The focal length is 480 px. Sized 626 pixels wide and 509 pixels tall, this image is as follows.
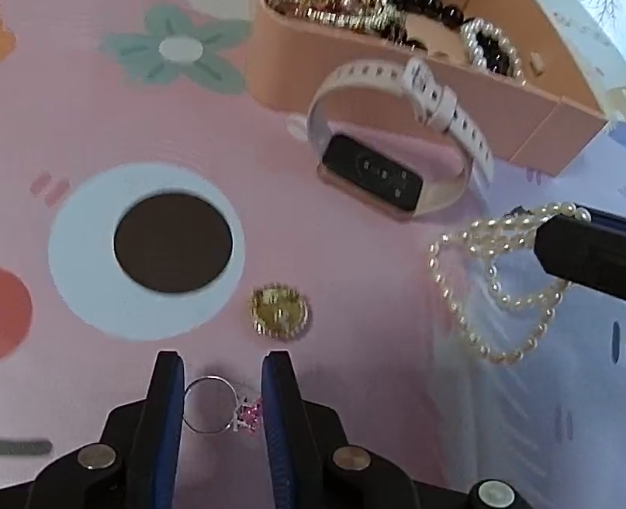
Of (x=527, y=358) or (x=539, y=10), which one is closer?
(x=527, y=358)

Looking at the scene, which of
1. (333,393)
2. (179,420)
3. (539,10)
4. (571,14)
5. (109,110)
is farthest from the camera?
(571,14)

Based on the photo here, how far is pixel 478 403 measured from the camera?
0.166 meters

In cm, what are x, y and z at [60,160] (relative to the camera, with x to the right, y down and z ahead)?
(-9.6, -3.7, 16.2)

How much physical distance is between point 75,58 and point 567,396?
266mm

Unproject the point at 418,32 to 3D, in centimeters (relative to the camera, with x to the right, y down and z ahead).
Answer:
(7.0, -13.3, 26.7)

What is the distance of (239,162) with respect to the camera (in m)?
0.184

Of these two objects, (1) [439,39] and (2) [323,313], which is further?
(1) [439,39]

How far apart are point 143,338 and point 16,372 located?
0.043 meters

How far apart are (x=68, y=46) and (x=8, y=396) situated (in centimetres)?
16.3

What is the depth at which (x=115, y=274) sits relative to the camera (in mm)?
148

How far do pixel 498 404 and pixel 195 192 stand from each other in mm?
141

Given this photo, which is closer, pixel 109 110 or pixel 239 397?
pixel 239 397

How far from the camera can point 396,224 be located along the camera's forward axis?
19.1cm

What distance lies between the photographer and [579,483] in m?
0.163

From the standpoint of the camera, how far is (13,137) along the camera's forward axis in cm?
16.0

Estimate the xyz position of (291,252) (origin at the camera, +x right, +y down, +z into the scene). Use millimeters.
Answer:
(-8, -1, 172)

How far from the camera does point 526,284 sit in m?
0.198

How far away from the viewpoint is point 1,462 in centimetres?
11.0

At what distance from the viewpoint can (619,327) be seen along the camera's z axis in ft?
0.682

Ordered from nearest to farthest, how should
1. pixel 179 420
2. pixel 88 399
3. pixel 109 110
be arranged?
pixel 179 420
pixel 88 399
pixel 109 110

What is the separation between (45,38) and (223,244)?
0.143 m

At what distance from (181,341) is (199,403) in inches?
0.83
